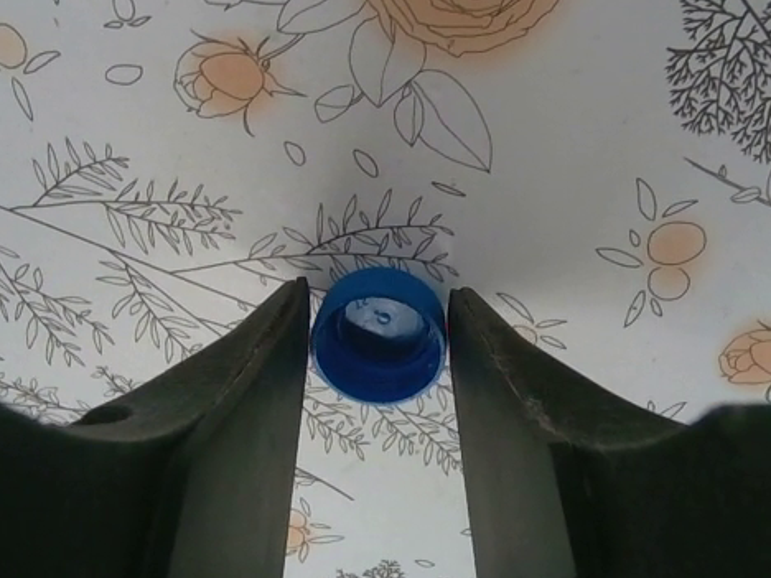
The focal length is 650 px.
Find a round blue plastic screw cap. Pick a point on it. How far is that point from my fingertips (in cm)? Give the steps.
Where the fingertips would meet: pixel (377, 298), depth ≈ 14.9 cm
Round blue plastic screw cap: pixel (379, 336), depth ≈ 15.3 cm
Forward = object depth - fingertip depth = 15.3 - 14.9 = 0.4 cm
Right of the fingertips ≈ 0.0 cm
Down from the fingertips ≈ 1.0 cm
Total distance = sqrt(forward^2 + right^2 + down^2) = sqrt(0.4^2 + 0.0^2 + 1.0^2) = 1.1 cm
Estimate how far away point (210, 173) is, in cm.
14.5
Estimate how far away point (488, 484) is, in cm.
9.1
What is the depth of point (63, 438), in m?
0.04
